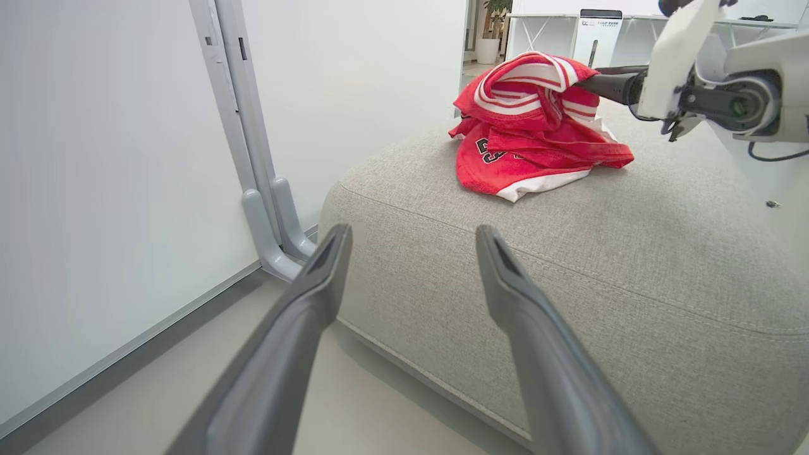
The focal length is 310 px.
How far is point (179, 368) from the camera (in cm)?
51.6
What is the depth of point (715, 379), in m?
0.221
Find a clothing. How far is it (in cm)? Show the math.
Location: (532, 131)
Edges: (511, 60), (552, 188)
Size in pixels = √((552 - 511)² + (188 - 60)²) = 134 px
True size ≈ 13.9 cm
Depth = focal length × true size / size in pixels = 310 × 13.9 / 134 = 32.2 cm
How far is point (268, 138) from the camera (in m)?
0.606
